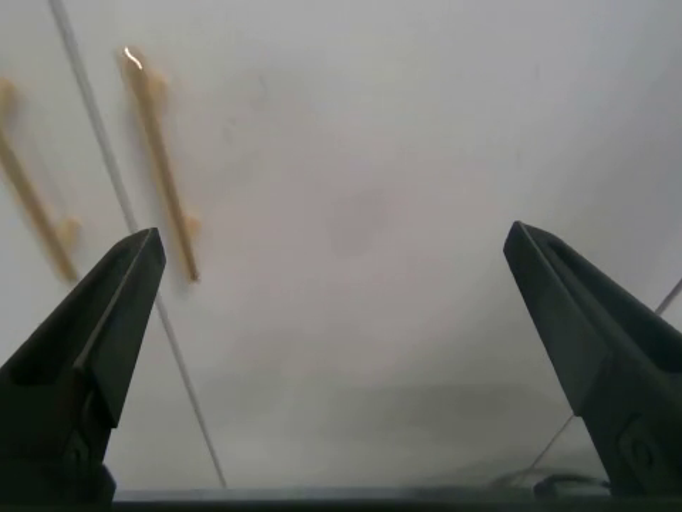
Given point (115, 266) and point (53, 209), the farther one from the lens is point (53, 209).
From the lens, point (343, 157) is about 258 mm away.
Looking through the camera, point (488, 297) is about 362 mm away.
